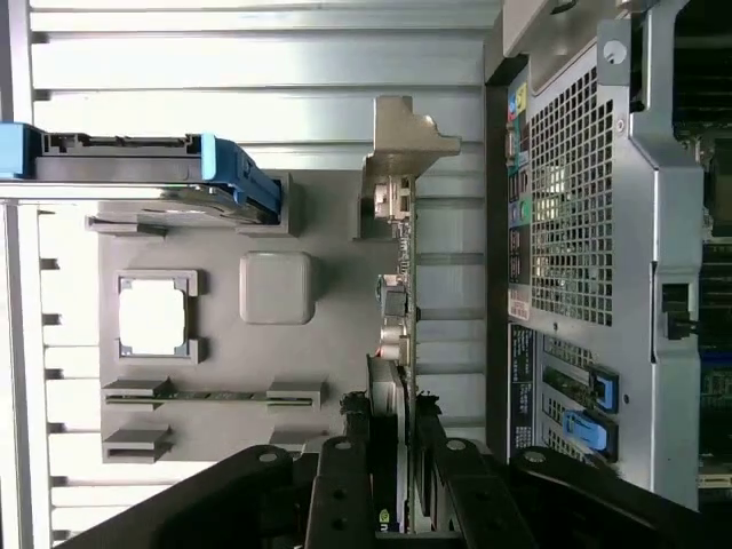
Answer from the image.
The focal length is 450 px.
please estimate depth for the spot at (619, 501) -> Roughly 8.4 centimeters.
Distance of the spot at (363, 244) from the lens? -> Its depth is about 31.5 centimeters.
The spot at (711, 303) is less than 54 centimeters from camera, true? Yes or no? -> Yes
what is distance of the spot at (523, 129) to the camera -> It's about 27.4 centimeters away.
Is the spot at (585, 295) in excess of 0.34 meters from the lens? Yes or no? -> No
